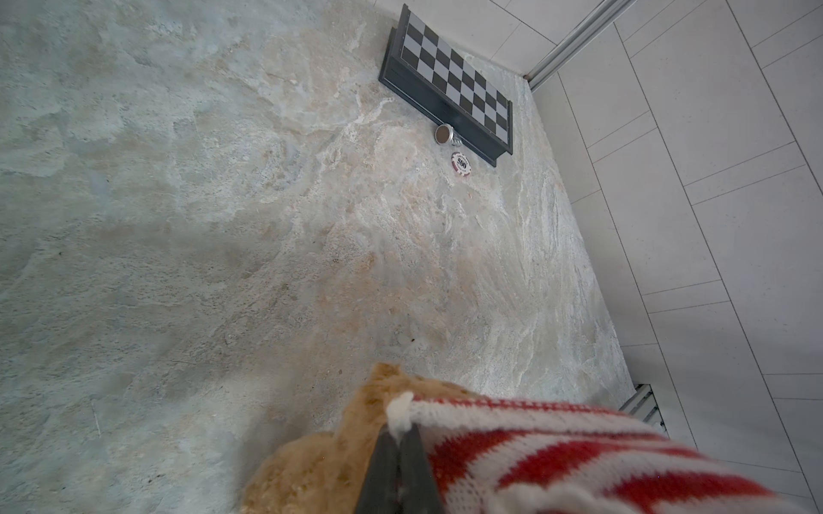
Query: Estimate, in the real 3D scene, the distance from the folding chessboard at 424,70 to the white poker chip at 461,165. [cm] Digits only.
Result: 14.1
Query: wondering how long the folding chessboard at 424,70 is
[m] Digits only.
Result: 0.254
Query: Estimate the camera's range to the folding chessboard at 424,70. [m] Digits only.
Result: 0.427
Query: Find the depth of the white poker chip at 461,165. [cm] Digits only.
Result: 47.2
